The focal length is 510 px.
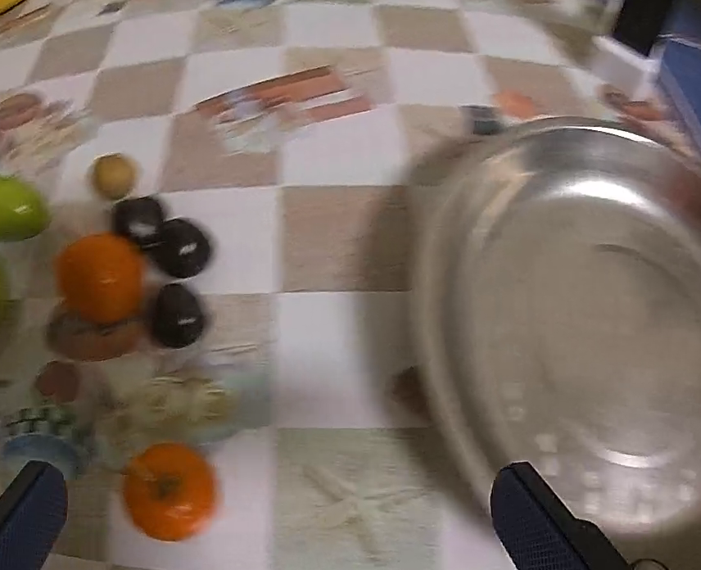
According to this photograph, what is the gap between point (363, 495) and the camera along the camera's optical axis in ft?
0.61

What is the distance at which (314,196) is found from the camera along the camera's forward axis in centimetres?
25.3

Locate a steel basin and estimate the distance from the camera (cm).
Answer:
[610,323], 22.6 cm

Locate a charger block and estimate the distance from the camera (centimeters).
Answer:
(639, 4), 26.4 centimeters

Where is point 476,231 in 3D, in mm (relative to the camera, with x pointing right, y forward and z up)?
(62, 240, 26)

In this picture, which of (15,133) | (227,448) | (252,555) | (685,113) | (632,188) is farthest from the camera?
(685,113)

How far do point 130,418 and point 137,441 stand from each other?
0.035 ft

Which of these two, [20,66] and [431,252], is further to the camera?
[20,66]

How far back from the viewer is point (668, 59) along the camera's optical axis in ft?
1.15

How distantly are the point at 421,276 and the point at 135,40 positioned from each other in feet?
0.94

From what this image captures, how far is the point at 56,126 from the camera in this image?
279mm

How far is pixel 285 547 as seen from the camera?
0.569 ft

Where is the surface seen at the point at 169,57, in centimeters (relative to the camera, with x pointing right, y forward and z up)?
(-12.0, 30.9, 16.1)

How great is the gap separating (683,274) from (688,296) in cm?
1.3

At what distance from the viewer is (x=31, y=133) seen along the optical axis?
278 millimetres

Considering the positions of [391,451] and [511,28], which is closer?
[391,451]

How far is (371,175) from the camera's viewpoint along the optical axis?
0.856 feet

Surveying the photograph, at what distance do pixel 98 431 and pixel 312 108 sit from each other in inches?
8.28

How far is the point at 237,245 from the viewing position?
0.24 m
